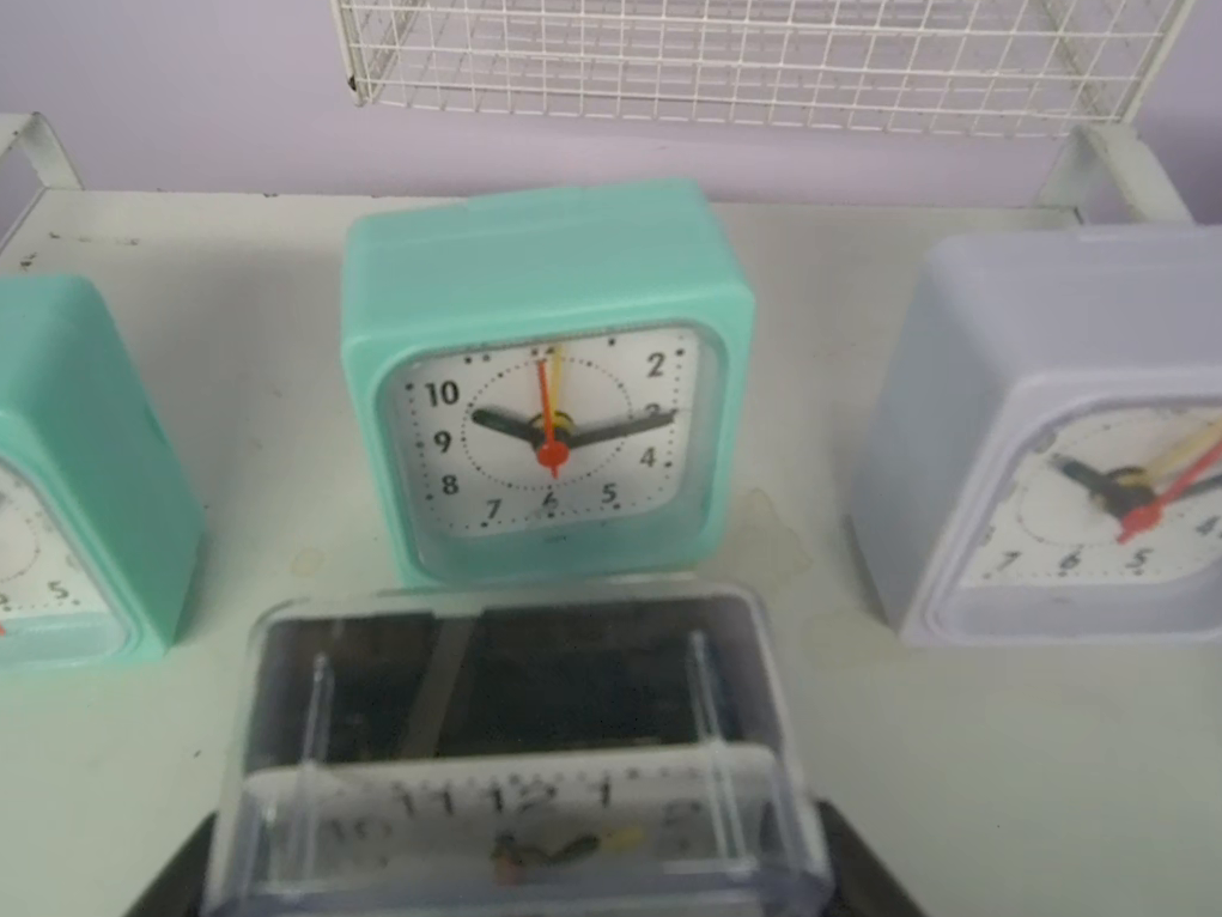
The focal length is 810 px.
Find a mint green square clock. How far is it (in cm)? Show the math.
Pixel: (553, 315)
Edge pixels: (352, 399), (746, 368)
Apparent span = sqrt((746 - 352)**2 + (399 - 368)**2) = 395 px
True span ~ 5.8 cm
Distance = focal length * true span / apparent span = 810 * 5.8 / 395 = 11.9 cm
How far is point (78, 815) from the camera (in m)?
0.133
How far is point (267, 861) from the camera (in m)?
0.064
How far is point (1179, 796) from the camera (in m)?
0.125
